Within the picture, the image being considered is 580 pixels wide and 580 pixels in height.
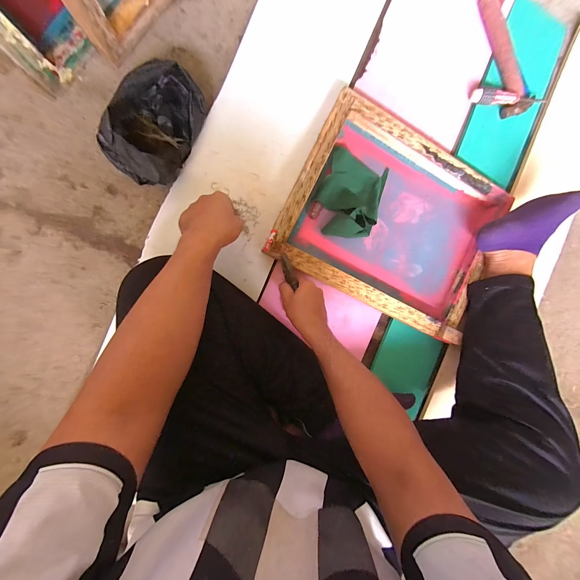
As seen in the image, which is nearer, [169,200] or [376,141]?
[169,200]

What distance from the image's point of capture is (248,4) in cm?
51.3

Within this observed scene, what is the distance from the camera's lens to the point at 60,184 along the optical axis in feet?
1.584

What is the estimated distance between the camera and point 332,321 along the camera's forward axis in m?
0.586

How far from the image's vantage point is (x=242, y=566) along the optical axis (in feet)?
0.829

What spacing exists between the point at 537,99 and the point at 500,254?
1.294ft

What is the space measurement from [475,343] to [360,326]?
0.230m

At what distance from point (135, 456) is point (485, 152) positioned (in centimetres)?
87.1

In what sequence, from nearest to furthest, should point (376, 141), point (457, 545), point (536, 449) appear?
point (457, 545) → point (536, 449) → point (376, 141)

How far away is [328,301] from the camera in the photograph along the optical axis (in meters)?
0.583

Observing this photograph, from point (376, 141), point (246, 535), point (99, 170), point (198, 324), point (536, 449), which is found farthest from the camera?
point (376, 141)

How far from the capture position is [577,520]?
687 millimetres

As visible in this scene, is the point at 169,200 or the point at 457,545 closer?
the point at 457,545

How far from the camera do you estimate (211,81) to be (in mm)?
514

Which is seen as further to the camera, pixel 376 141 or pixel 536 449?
pixel 376 141

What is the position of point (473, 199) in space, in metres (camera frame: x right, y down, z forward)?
(0.417, -0.207, 0.603)

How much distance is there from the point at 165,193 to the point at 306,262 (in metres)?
0.307

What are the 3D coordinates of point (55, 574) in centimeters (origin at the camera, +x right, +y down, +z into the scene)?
(-15.4, 18.7, 17.4)

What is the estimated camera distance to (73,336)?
500mm

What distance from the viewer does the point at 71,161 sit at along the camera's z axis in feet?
1.601

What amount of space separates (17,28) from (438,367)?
95.3cm

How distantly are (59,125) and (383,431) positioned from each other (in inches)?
29.24

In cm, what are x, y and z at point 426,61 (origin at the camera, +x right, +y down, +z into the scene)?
(30.1, -50.3, 58.2)
